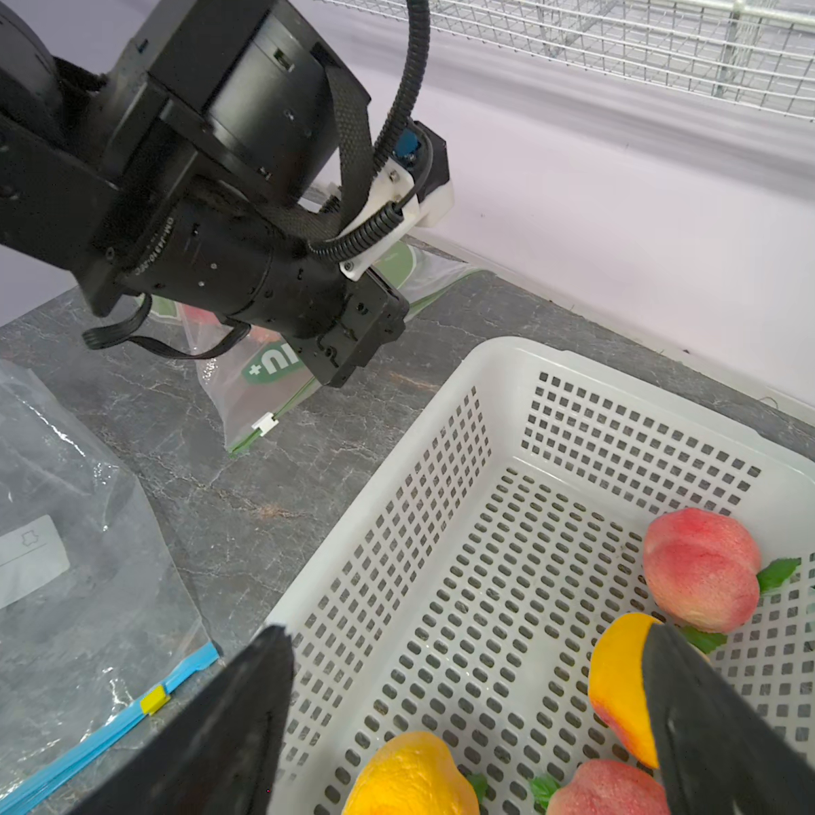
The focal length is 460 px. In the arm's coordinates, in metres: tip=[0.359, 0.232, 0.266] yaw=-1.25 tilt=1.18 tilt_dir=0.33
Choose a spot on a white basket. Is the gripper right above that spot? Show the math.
White basket: at (449, 606)
Going straight down, the gripper lands at: (465, 766)
Error right in the picture ≈ -0.013 m
Error up in the picture ≈ 0.089 m
Picture right, in the arm's axes = (cos(yaw), sin(yaw)) = (cos(-1.25), sin(-1.25)) = (0.315, -0.949)
Picture up, in the arm's axes = (-sin(yaw), cos(yaw)) = (0.949, 0.315)
Move = error right × picture right + error up × picture up = -0.013 × (0.315, -0.949) + 0.089 × (0.949, 0.315) = (0.080, 0.040) m
Goal = tip + move = (0.359, 0.232) + (0.080, 0.040) = (0.439, 0.272) m
Length of the move = √(0.080² + 0.040²) = 0.089 m
Lined up (within 0.02 m)? 0.089 ≥ 0.02, so no
